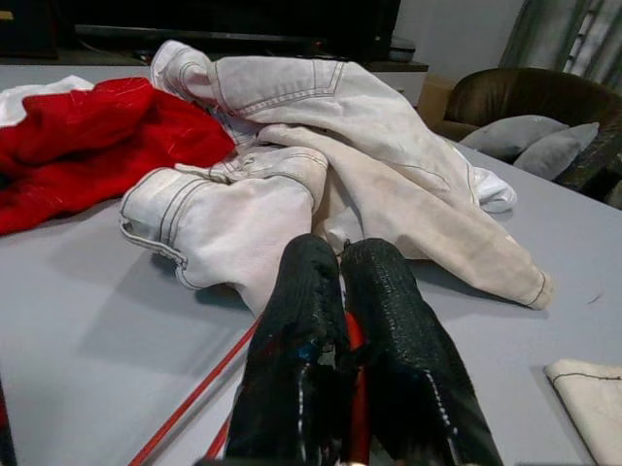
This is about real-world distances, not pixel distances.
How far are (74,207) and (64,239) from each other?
0.116 ft

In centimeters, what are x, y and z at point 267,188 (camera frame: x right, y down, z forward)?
(-3.1, -3.0, 28.3)

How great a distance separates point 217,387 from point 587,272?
1.313 feet

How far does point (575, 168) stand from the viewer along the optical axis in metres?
1.216

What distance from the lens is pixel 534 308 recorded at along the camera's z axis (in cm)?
35.6

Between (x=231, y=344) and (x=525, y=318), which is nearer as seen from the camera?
(x=231, y=344)

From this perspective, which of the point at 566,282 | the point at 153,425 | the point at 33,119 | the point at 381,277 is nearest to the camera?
the point at 381,277

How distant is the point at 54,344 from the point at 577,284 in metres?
0.459

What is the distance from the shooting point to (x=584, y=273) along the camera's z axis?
422 mm

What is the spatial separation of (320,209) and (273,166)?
5.7 centimetres

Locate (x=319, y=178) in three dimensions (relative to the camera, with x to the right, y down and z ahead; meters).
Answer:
(0.006, -0.041, 0.309)

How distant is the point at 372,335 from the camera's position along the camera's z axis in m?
0.067

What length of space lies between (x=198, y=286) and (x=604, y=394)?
0.942 ft

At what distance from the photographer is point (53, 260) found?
325 mm

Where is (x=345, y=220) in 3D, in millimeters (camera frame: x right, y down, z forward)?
(28, -9, 327)

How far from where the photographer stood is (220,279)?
25.2 centimetres

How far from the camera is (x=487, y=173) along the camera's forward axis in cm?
55.0

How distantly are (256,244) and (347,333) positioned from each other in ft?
0.645

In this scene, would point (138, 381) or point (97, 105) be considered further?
point (97, 105)

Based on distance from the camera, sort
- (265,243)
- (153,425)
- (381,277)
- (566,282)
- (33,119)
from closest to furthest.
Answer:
(381,277)
(153,425)
(265,243)
(33,119)
(566,282)

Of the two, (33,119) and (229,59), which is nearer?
(33,119)

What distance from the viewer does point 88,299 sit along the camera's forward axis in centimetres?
29.4

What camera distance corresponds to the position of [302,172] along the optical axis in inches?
11.76
